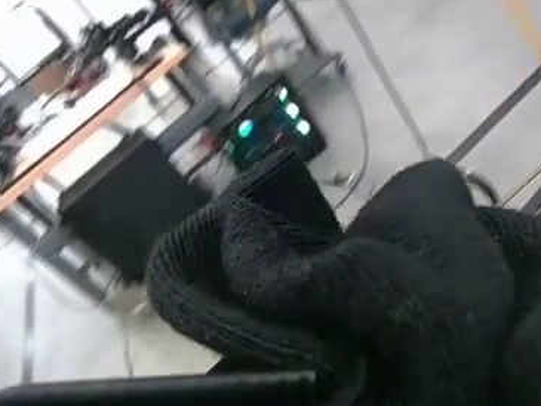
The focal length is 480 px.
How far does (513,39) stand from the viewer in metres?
2.387

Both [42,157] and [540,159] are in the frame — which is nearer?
[540,159]

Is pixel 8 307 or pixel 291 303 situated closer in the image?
pixel 291 303

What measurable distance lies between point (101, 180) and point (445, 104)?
1676 mm

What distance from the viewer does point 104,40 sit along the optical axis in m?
2.884

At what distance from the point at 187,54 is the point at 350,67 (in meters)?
1.216

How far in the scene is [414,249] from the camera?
8.3 centimetres

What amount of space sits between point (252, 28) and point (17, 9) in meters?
1.708

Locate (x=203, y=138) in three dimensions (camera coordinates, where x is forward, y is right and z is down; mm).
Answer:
(2670, -365, -356)

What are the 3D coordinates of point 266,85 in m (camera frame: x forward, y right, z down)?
(2.485, -0.020, -0.611)

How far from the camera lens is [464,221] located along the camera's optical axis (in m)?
0.089

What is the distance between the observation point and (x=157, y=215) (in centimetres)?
235.7

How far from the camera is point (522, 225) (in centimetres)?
8.9

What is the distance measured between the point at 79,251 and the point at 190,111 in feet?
3.255

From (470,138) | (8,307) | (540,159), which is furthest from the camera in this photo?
(8,307)

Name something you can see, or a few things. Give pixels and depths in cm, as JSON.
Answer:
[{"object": "black cloth", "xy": [386, 347], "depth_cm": 6.9}]

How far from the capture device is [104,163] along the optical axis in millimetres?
2298

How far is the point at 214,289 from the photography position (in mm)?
90
